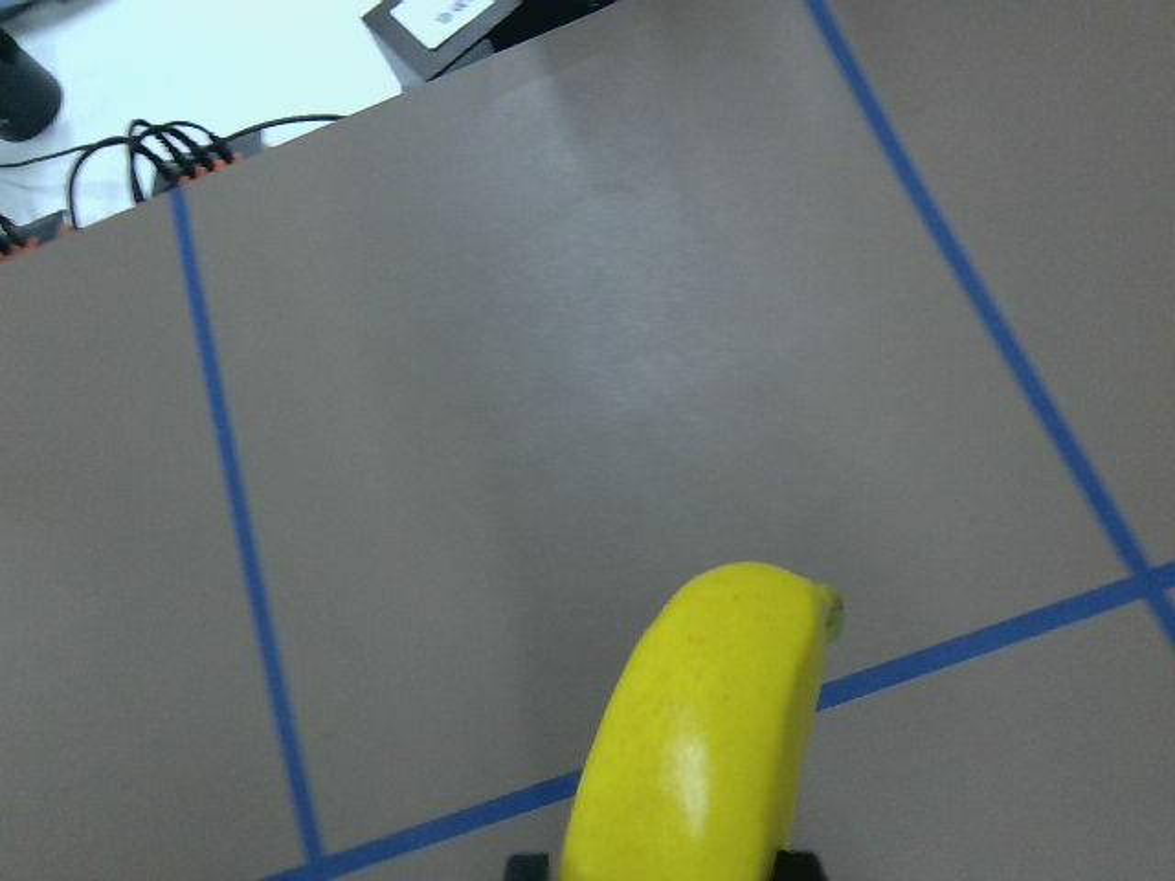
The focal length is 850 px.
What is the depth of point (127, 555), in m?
0.480
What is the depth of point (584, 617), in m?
0.411
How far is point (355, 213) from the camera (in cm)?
50.8
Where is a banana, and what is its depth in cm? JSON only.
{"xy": [687, 793], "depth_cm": 13.8}
